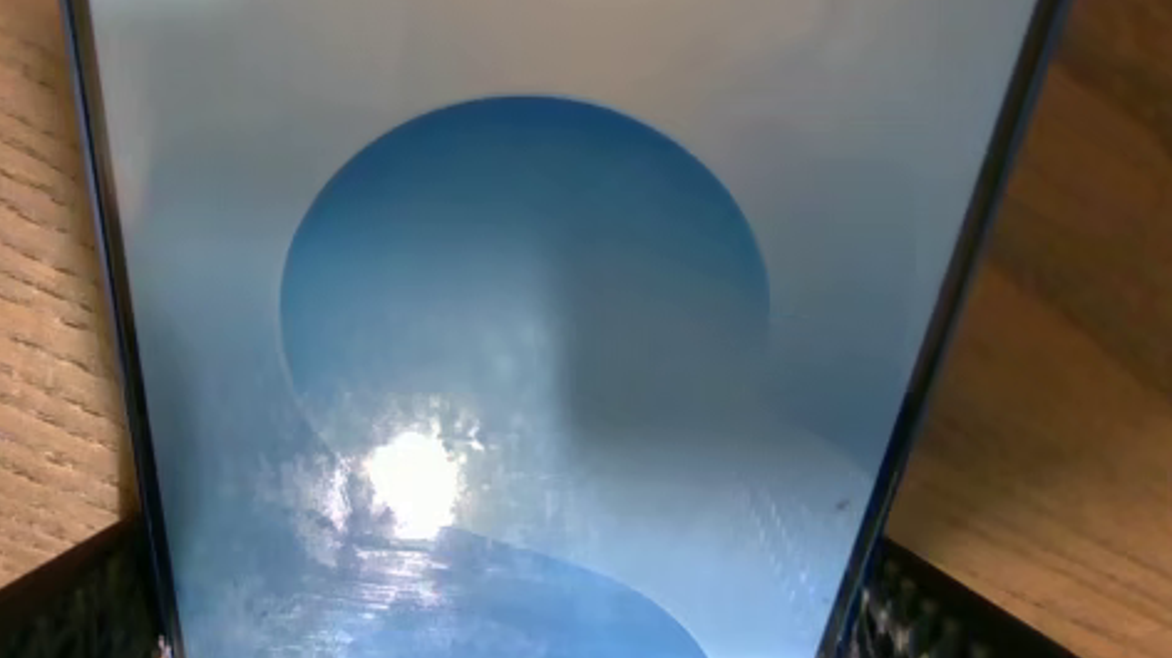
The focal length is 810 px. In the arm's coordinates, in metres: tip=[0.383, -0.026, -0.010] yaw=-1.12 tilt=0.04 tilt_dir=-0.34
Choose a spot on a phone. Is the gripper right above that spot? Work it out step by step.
Phone: at (554, 100)
Going straight down, the gripper lands at: (490, 569)
Offset right in the picture: about 0.005 m
Offset up in the picture: about 0.056 m
Picture right, in the arm's axes = (cos(yaw), sin(yaw)) = (cos(-1.12), sin(-1.12)) = (0.436, -0.900)
Picture up, in the arm's axes = (-sin(yaw), cos(yaw)) = (0.900, 0.436)
Move = offset right * picture right + offset up * picture up = 0.005 * (0.436, -0.900) + 0.056 * (0.900, 0.436) = (0.053, 0.020) m
New position = tip + move = (0.383, -0.026) + (0.053, 0.020) = (0.436, -0.006) m
Distance to move = sqrt(0.053^2 + 0.020^2) = 0.057 m
Lined up (within 0.02 m)? 0.057 >= 0.02, so no
